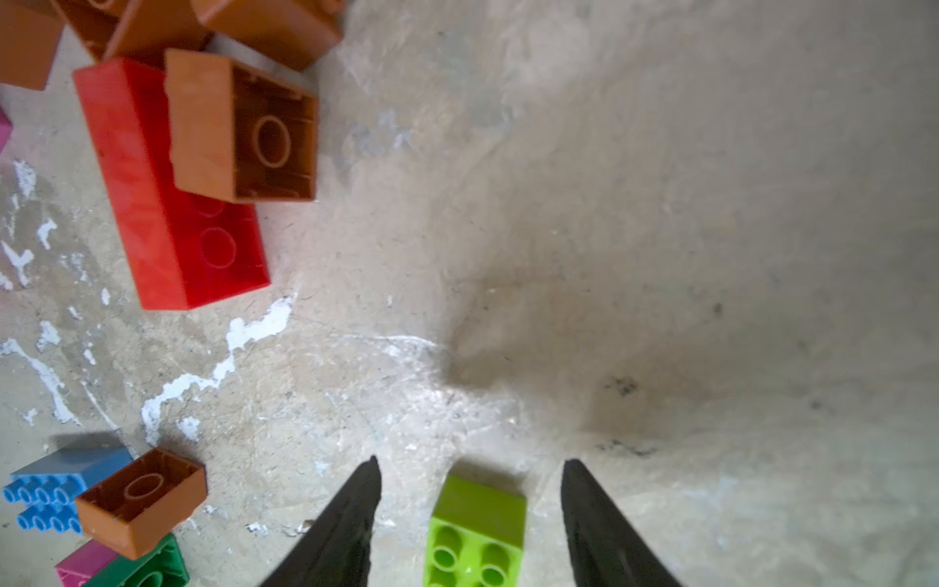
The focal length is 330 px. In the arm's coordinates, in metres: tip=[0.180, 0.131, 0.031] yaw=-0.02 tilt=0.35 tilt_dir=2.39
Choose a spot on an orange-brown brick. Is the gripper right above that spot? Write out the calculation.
Orange-brown brick: at (238, 127)
Where the gripper would land: (487, 426)
Gap right in the picture ≈ -0.065 m
Gap up in the picture ≈ 0.091 m
Picture right, in the arm's axes = (cos(yaw), sin(yaw)) = (cos(-0.02), sin(-0.02)) = (1.000, -0.020)
Picture up, in the arm's axes = (-sin(yaw), cos(yaw)) = (0.020, 1.000)
Move = gap right × picture right + gap up × picture up = -0.065 × (1.000, -0.020) + 0.091 × (0.020, 1.000) = (-0.063, 0.092) m
New position = tip + move = (0.180, 0.131) + (-0.063, 0.092) = (0.117, 0.223) m
Length of the move = √((-0.063)² + 0.092²) = 0.112 m
Lined up (within 0.02 m)? 0.112 ≥ 0.02, so no
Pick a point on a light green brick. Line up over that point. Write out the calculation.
Light green brick: at (477, 529)
Where the gripper would land: (487, 426)
Gap right in the picture ≈ 0.000 m
Gap up in the picture ≈ -0.025 m
Picture right, in the arm's axes = (cos(yaw), sin(yaw)) = (cos(-0.02), sin(-0.02)) = (1.000, -0.020)
Picture up, in the arm's axes = (-sin(yaw), cos(yaw)) = (0.020, 1.000)
Move = gap right × picture right + gap up × picture up = 0.000 × (1.000, -0.020) + (-0.025) × (0.020, 1.000) = (-0.001, -0.025) m
New position = tip + move = (0.180, 0.131) + (-0.001, -0.025) = (0.179, 0.106) m
Length of the move = √((-0.001)² + (-0.025)²) = 0.025 m
Lined up before moving (within 0.02 m)? 0.025 ≥ 0.02, so no
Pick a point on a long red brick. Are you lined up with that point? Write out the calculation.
Long red brick: at (167, 193)
Where the gripper would land: (487, 426)
Gap right in the picture ≈ -0.089 m
Gap up in the picture ≈ 0.074 m
Picture right, in the arm's axes = (cos(yaw), sin(yaw)) = (cos(-0.02), sin(-0.02)) = (1.000, -0.020)
Picture up, in the arm's axes = (-sin(yaw), cos(yaw)) = (0.020, 1.000)
Move = gap right × picture right + gap up × picture up = -0.089 × (1.000, -0.020) + 0.074 × (0.020, 1.000) = (-0.088, 0.076) m
New position = tip + move = (0.180, 0.131) + (-0.088, 0.076) = (0.092, 0.207) m
Length of the move = √((-0.088)² + 0.076²) = 0.116 m
Lined up (within 0.02 m)? 0.116 ≥ 0.02, so no
